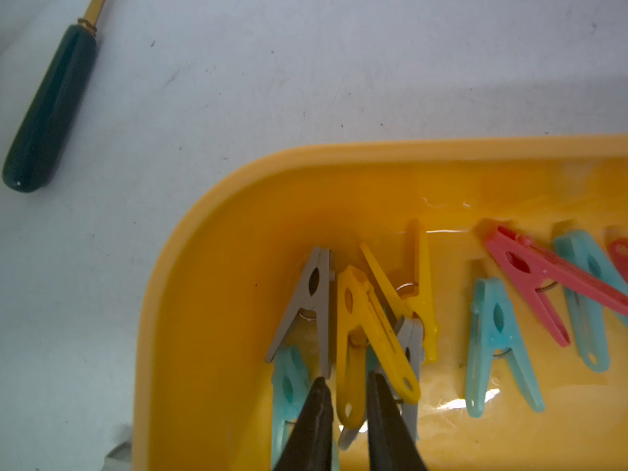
* **distance between the yellow clothespin at [355, 327] and the surface at [541, 312]:** 83 mm
* **range to the yellow clothespin at [355, 327]:** 104 mm
* **closer one (the surface at [541, 312], the surface at [183, 42]):** the surface at [541, 312]
* **the surface at [397, 314] vs the surface at [241, 41] closest:** the surface at [397, 314]
* **the surface at [409, 250] observed depth:** 118 mm
